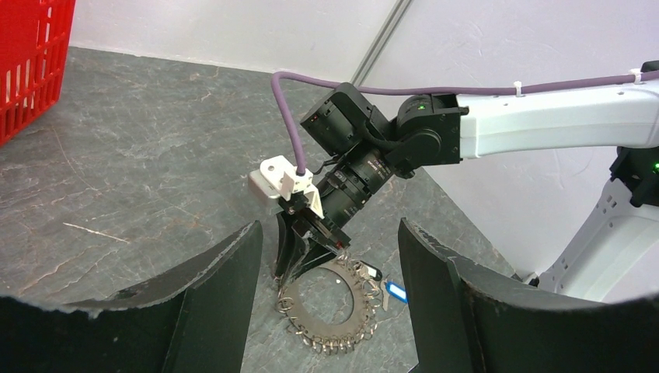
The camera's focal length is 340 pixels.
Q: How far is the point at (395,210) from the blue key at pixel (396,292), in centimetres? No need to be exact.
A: Around 20 cm, point to point.
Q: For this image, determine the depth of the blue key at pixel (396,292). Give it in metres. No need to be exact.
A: It's roughly 0.53 m from the lens.
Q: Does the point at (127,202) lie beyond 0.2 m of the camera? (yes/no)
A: Yes
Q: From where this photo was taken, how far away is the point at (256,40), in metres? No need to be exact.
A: Looks like 0.77 m.
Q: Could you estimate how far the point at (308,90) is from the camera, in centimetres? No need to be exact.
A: Maybe 88 cm.
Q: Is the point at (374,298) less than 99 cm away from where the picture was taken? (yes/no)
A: Yes
